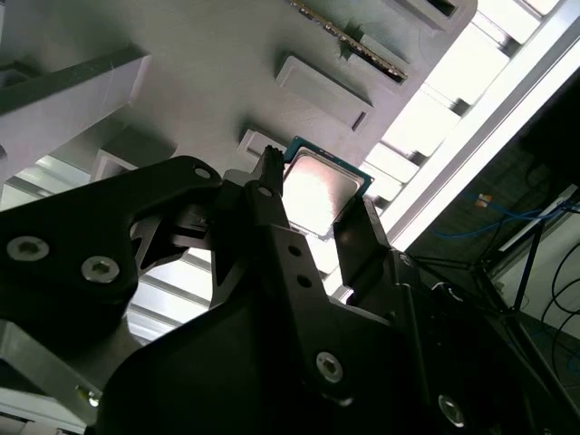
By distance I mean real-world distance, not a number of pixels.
The vector from point <84, 406> to point <43, 31> has a length of 21.7 cm.
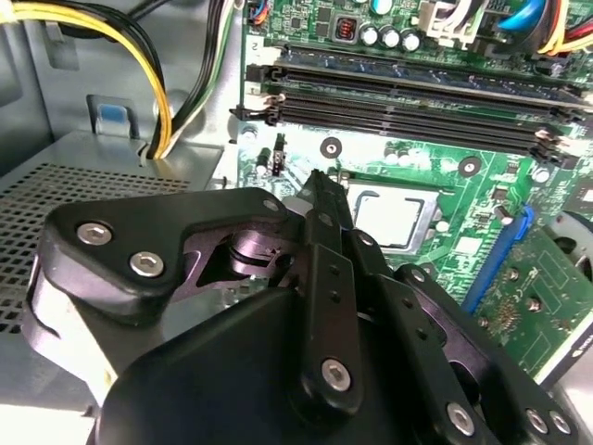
The vector from point <375, 73> to point <129, 88> has a length of 12.8 cm.
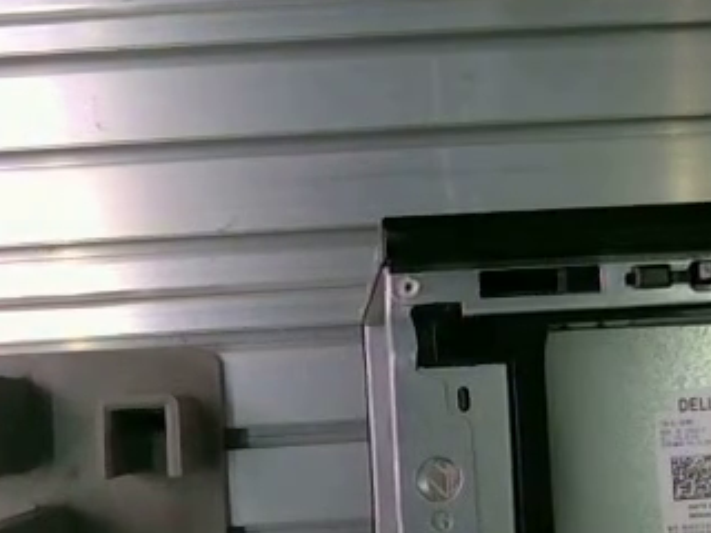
The vector from point <538, 134> to point <318, 329> has a length of 12.2 cm.
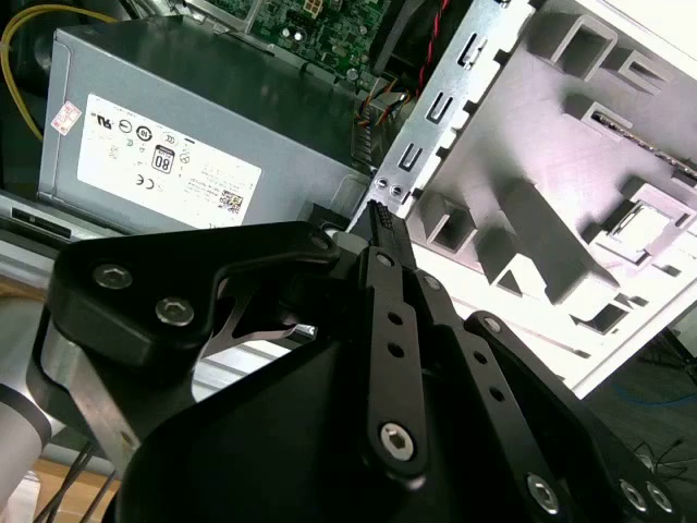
The vector from point <78, 163> to point <387, 255> has a length of 15.5 cm.
